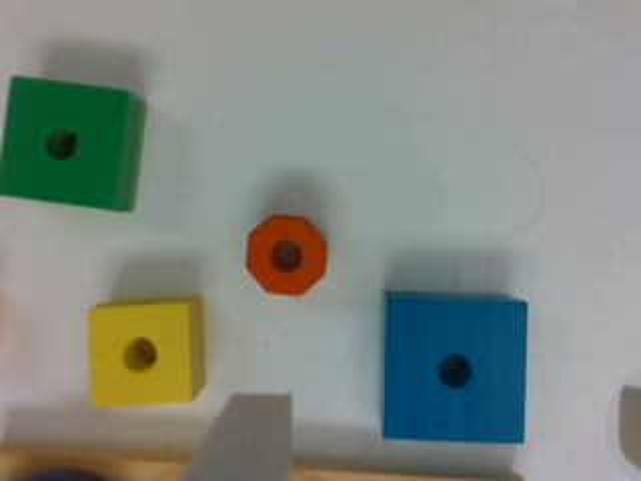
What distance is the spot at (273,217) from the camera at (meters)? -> Depth: 0.303 meters.
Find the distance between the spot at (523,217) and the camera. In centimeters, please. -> Looks like 32.9 centimeters.
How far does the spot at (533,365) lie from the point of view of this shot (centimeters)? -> The depth is 33.0 centimeters.
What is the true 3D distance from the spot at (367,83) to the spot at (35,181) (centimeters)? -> The distance is about 17.7 centimeters.
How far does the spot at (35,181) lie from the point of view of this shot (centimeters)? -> Its depth is about 30.7 centimeters.
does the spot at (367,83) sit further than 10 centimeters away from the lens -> yep
